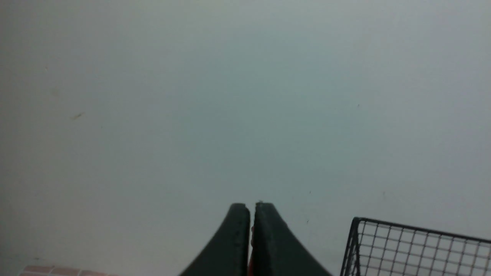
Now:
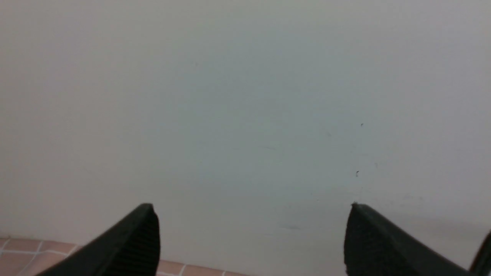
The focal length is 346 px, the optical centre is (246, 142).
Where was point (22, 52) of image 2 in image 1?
[119, 136]
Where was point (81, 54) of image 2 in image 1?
[154, 142]
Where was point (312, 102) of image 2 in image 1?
[277, 180]
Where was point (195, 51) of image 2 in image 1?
[219, 147]
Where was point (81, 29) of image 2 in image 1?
[160, 129]
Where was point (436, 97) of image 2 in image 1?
[337, 182]
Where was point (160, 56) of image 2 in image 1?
[200, 147]
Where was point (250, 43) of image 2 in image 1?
[248, 146]
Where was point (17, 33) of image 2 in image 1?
[120, 126]
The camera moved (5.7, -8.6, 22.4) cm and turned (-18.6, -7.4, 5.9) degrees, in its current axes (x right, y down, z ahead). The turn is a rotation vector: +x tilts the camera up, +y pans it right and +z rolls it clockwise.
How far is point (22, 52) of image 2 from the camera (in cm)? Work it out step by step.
Same point in image 1: (119, 136)
Lens distortion: small
Without the rotation = (119, 136) rotated by (18.6, 7.4, -5.9) degrees = (157, 33)
Parallax in x = 157 - 22 = 135 px
Pixels from centre = 157 - 246 = -89 px
Depth = (focal length * move right - pixels from centre * move ahead) / parallax = (346 * 5.7 - (-89) * 22.4) / 135 = (1972.2 - (-1993.6)) / 135 = 3965.8 / 135 = 29.4 cm
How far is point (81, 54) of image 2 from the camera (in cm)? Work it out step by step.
Same point in image 1: (154, 142)
Lens distortion: small
Without the rotation = (154, 142) rotated by (18.6, 7.4, -5.9) degrees = (192, 35)
Parallax in x = 192 - 81 = 111 px
Pixels from centre = 192 - 246 = -54 px
Depth = (focal length * move right - pixels from centre * move ahead) / parallax = (346 * 5.7 - (-54) * 22.4) / 111 = (1972.2 - (-1209.6)) / 111 = 3181.8 / 111 = 28.7 cm
